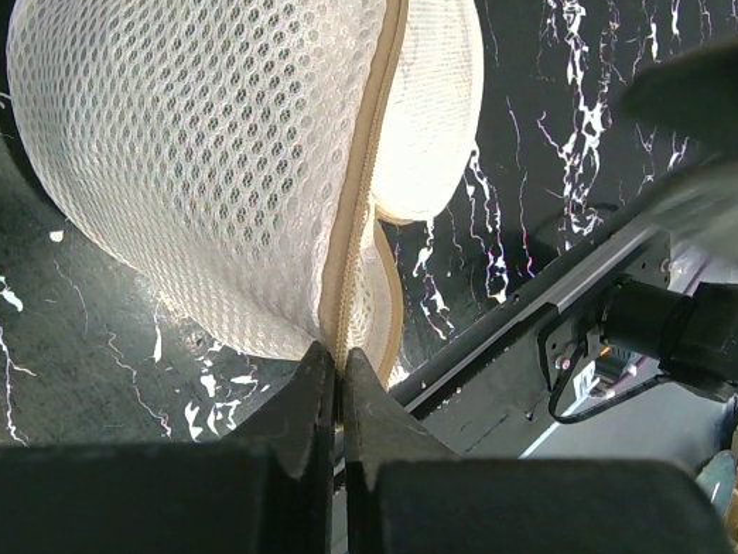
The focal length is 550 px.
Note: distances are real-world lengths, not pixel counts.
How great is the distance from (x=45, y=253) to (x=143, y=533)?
23.7cm

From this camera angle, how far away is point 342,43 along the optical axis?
133 millimetres

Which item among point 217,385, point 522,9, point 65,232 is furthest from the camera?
point 522,9

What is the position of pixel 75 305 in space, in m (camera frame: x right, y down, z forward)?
(-0.134, 0.013, 0.246)

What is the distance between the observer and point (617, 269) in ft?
1.69

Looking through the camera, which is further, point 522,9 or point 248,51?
point 522,9

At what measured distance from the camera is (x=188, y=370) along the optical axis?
28.9 centimetres

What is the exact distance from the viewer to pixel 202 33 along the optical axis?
0.14 m

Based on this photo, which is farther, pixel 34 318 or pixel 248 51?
pixel 34 318

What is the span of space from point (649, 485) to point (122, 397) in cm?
28.0

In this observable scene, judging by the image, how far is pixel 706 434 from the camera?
795 mm

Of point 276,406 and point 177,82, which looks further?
point 177,82

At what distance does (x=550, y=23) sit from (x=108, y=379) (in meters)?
0.36

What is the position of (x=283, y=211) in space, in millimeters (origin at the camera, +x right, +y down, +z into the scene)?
(-20, -15, 128)

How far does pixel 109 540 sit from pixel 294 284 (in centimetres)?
9.9

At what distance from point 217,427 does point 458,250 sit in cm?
32.0

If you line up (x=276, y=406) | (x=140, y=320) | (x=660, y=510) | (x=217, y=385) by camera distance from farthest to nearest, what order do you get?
1. (x=217, y=385)
2. (x=140, y=320)
3. (x=276, y=406)
4. (x=660, y=510)

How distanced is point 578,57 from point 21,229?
385mm

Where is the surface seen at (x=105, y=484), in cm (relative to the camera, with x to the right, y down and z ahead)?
(-1.6, 1.2, 3.2)

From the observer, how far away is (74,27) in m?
0.17

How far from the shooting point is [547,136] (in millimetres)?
418

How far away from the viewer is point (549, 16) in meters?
0.39

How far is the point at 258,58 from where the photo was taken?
0.14m
